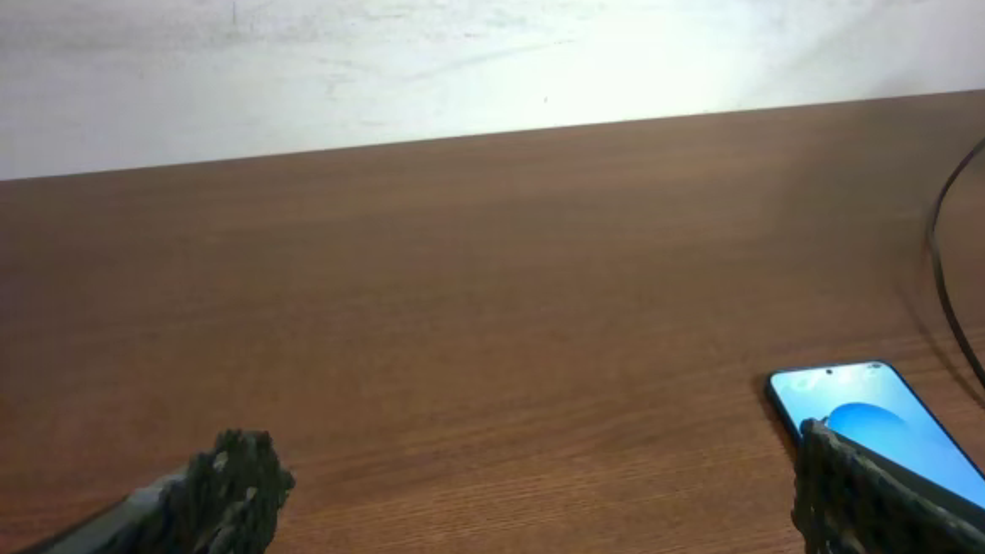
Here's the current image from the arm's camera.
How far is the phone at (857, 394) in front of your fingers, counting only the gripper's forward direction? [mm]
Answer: approx. 166mm
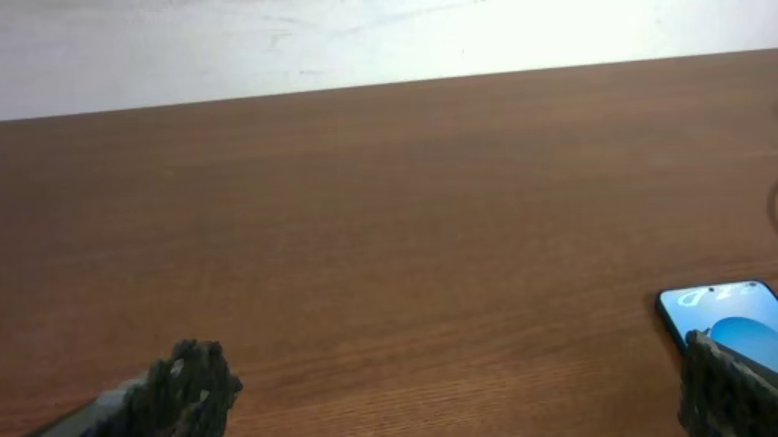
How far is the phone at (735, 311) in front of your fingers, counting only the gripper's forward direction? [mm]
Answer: approx. 164mm
